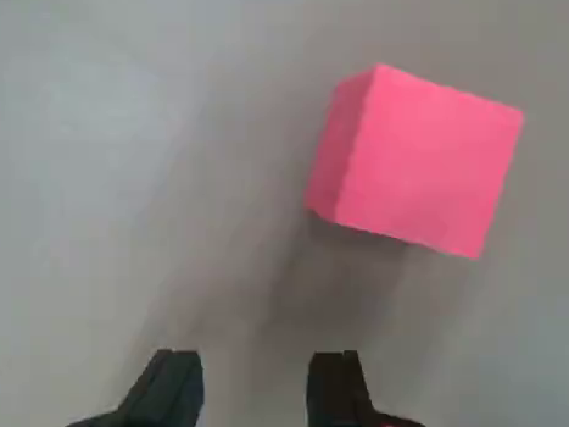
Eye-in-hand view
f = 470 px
Which of these is closer to the viewer: point (528,123) or point (431,177)?
Answer: point (431,177)
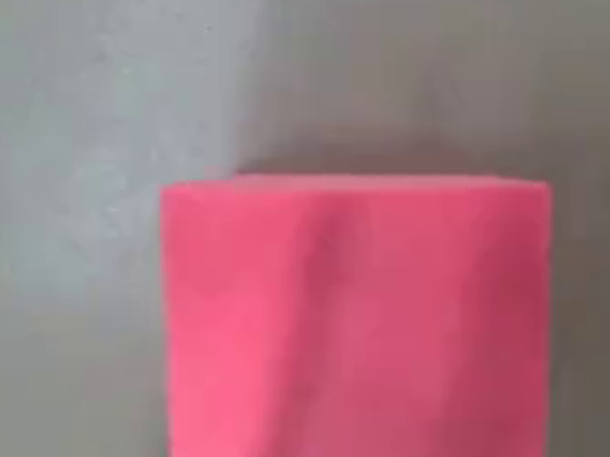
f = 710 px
Which of these is closer to the viewer: point (278,89) or the red cube at (355,358)?
Answer: the red cube at (355,358)
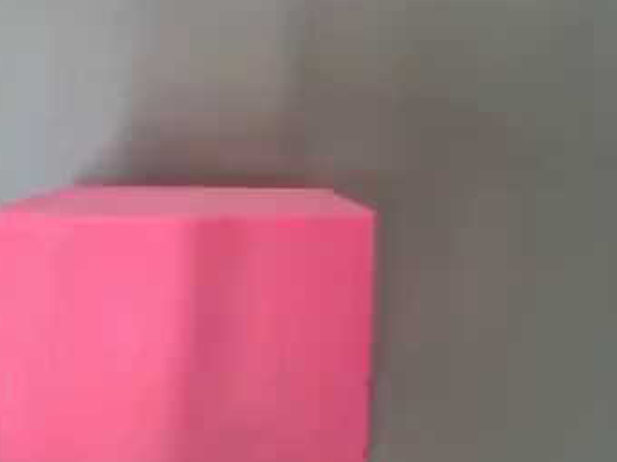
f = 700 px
Which of these is closer to the viewer: the red cube at (174,376) or point (260,71)?
Answer: the red cube at (174,376)
